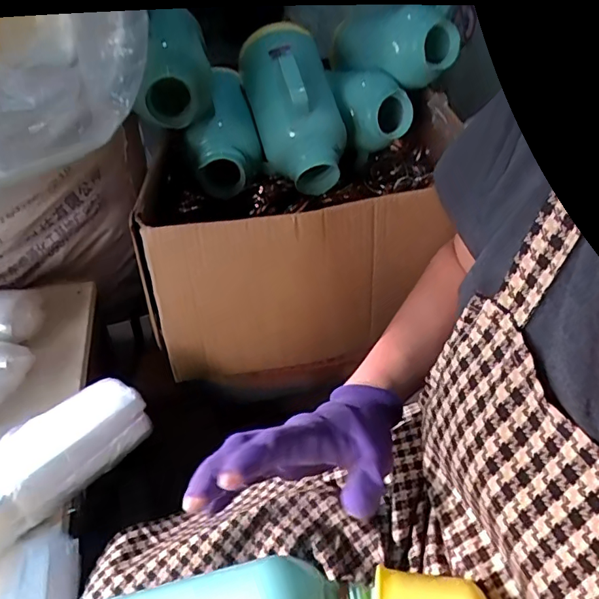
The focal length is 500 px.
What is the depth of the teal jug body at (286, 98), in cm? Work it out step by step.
Endpoints: (268, 24), (321, 195)
True size ≈ 27.8 cm
Apparent size = √((321 - 268)² + (195 - 24)²) = 179 px
Distance from the camera = focal length × true size / apparent size = 500 × 27.8 / 179 = 77.7 cm
